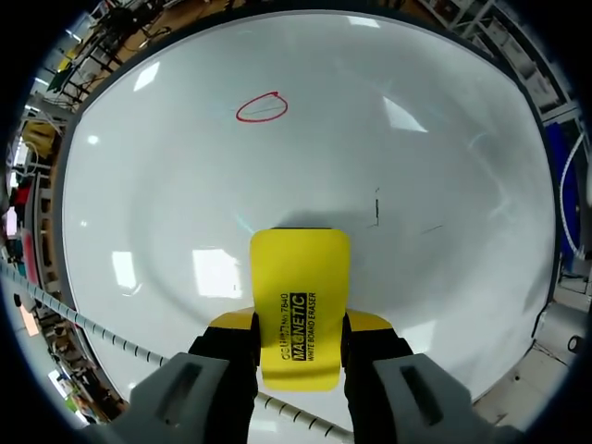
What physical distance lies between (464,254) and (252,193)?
172mm

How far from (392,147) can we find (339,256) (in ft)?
0.29

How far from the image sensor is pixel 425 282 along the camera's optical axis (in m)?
0.12

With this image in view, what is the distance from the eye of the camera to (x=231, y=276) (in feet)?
0.40

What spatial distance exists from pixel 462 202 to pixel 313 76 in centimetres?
15.6

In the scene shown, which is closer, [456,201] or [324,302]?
[324,302]

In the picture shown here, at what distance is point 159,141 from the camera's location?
123mm

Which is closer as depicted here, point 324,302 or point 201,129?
point 324,302

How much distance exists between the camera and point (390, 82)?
11.7 centimetres

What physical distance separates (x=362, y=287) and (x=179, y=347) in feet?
0.54

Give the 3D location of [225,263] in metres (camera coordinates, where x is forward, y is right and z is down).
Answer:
(0.122, -0.051, 0.024)

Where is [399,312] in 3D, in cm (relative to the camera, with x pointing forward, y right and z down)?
(12.0, 7.2, 6.2)

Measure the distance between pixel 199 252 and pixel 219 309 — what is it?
43 millimetres

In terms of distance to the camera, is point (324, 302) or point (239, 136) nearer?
point (324, 302)

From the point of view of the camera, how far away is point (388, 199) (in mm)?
119

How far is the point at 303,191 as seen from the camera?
0.12 metres

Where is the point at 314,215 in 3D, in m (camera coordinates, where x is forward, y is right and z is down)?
(0.120, 0.008, -0.007)

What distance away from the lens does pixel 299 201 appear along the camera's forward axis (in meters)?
0.12

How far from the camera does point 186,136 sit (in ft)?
0.40

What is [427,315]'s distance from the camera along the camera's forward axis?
0.12m

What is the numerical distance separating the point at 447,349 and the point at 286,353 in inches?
6.28
